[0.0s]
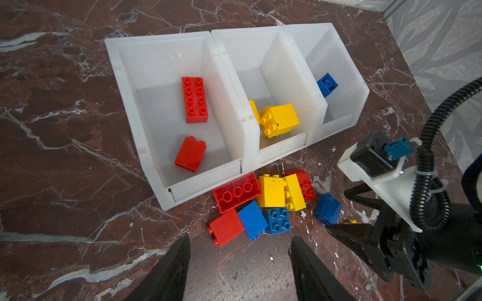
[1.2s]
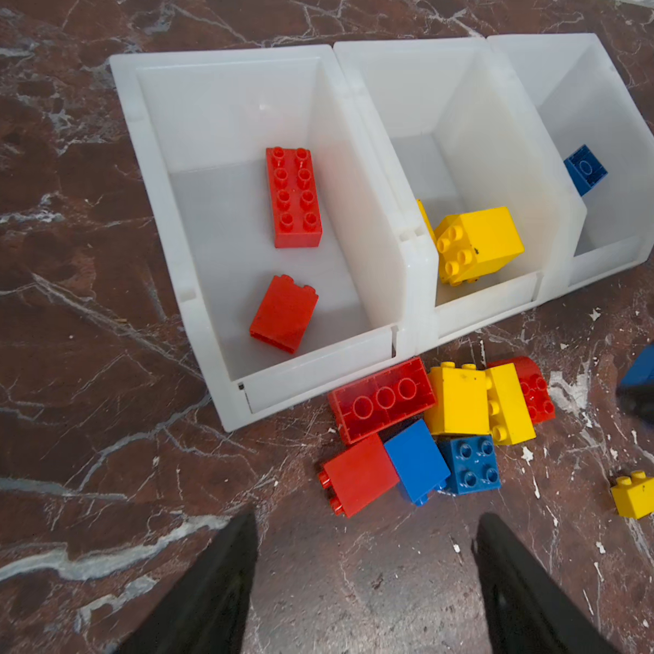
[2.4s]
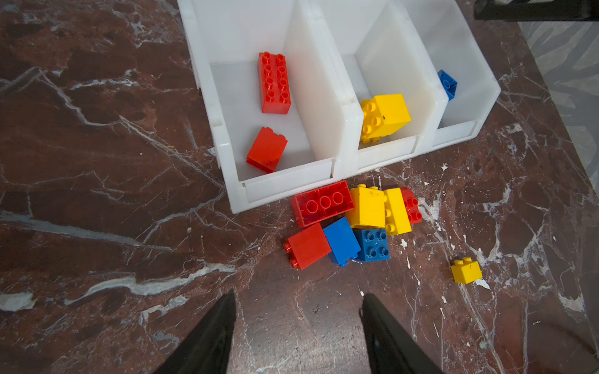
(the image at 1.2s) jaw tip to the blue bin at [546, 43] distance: 13.9 inches
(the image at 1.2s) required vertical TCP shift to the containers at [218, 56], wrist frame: up 4.7 inches
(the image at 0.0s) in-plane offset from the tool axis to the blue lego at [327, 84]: right 6.8 inches, up 1.8 inches
